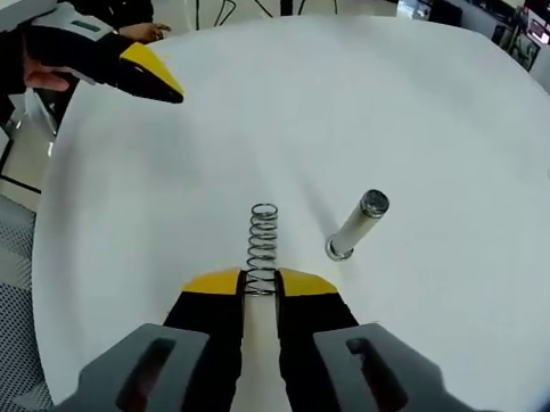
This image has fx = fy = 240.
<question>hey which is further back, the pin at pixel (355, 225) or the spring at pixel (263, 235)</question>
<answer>spring</answer>
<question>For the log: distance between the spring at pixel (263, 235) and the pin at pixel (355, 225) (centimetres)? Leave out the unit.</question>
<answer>6.1</answer>
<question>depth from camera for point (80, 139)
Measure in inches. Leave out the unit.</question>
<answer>7.4</answer>
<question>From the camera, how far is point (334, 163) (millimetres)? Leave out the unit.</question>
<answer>181</answer>
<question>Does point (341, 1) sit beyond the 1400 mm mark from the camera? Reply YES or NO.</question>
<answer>YES</answer>
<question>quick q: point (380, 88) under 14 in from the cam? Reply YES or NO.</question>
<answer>YES</answer>
